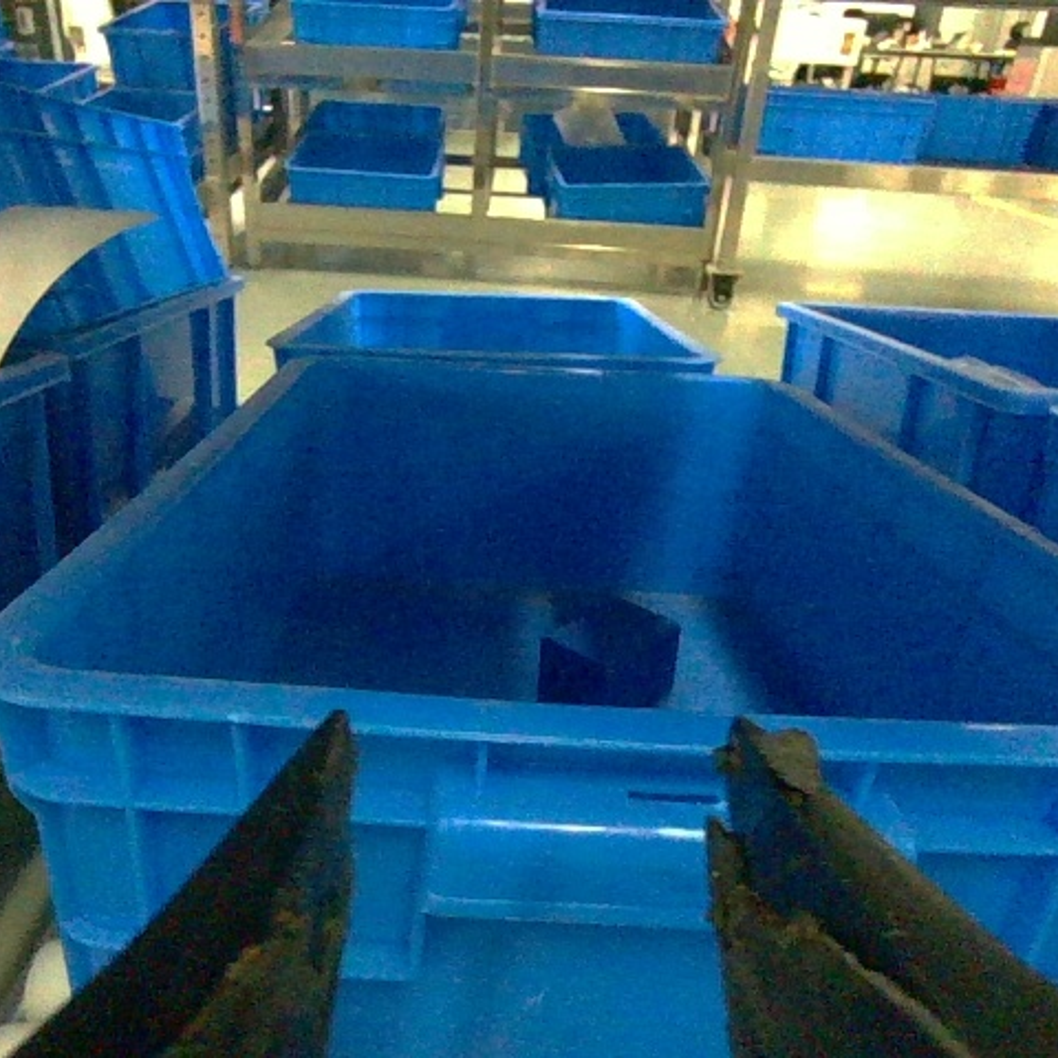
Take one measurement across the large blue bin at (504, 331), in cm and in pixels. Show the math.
Actual size ≈ 32.6 cm
Edge pixels: (290, 328), (682, 334)
Size in the image = √((682 − 290)² + (334 − 328)²) = 392 px
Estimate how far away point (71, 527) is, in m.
0.611
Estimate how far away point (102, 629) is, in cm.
25.0
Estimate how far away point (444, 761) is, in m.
0.190
